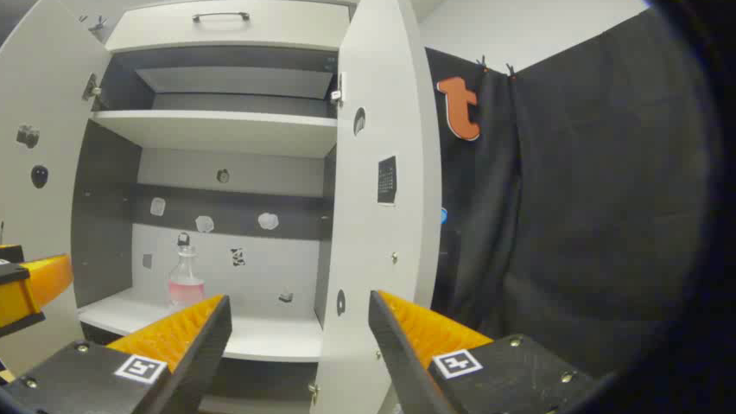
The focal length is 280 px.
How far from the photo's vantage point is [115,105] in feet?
1.146

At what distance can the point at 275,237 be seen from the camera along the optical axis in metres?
0.666

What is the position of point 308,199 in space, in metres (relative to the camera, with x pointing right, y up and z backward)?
(-0.151, 0.022, -0.695)

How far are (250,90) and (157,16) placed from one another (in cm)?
33.0

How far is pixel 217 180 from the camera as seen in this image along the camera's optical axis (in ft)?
2.016

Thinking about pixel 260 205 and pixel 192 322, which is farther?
pixel 260 205

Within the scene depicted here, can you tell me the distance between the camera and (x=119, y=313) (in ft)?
1.164

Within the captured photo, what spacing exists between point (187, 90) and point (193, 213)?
378mm

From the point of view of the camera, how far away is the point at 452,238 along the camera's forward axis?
0.850 meters

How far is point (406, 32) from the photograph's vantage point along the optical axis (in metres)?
0.194

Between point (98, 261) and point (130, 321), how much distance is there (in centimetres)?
16.9

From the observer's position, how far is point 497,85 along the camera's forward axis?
2.998ft

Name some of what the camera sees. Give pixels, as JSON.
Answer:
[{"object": "bottle", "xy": [184, 279]}]

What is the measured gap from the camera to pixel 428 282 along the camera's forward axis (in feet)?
0.624

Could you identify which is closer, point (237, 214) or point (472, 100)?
point (237, 214)

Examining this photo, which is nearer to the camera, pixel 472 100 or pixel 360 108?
pixel 360 108

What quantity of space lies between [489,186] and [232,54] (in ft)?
2.752

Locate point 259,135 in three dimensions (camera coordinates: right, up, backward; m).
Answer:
(-0.205, 0.157, -0.483)
